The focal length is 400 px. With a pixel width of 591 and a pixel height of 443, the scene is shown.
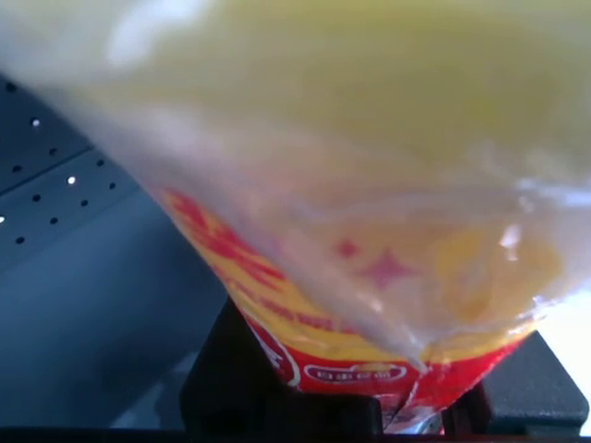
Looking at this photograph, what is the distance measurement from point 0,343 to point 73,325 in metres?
0.042

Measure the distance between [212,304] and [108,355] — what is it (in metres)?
0.070

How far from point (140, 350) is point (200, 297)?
5.0cm

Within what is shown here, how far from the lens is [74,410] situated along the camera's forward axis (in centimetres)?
23.8

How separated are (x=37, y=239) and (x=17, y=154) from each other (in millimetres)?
64

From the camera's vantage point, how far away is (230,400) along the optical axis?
6.8cm

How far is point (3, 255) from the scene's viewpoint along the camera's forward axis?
293 millimetres

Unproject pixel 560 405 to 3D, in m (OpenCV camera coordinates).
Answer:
(0.045, 0.031, 0.064)

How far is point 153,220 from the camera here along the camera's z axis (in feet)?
1.093

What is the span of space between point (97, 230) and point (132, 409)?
14.7cm

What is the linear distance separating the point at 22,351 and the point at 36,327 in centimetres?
1.6

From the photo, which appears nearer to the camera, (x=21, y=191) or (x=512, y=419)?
(x=512, y=419)

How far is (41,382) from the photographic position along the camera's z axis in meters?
0.249

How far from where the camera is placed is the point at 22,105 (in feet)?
0.869

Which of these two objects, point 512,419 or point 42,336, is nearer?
point 512,419

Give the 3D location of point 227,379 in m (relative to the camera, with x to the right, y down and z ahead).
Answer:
(-0.012, 0.028, 0.071)

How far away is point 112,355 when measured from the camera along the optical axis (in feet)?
0.853

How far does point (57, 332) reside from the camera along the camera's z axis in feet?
0.888

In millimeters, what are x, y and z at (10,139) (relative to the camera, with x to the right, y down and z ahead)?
(-181, -52, 269)

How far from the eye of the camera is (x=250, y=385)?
7.0cm
